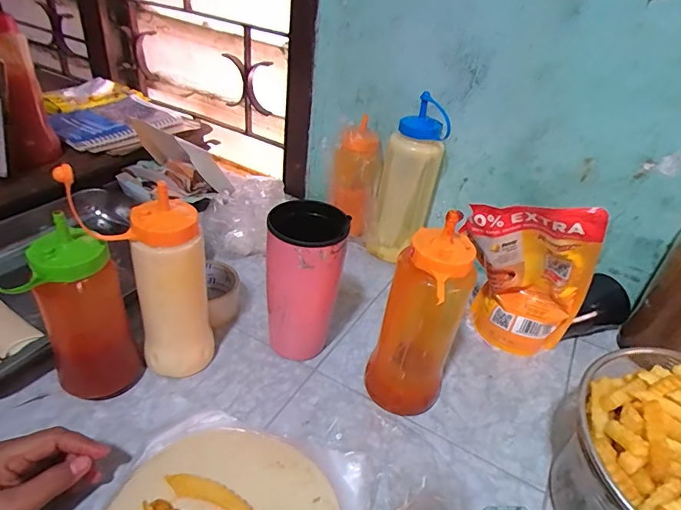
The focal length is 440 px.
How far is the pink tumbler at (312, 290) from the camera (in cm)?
50.5
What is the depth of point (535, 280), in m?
0.49
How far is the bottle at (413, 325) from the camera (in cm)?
45.3
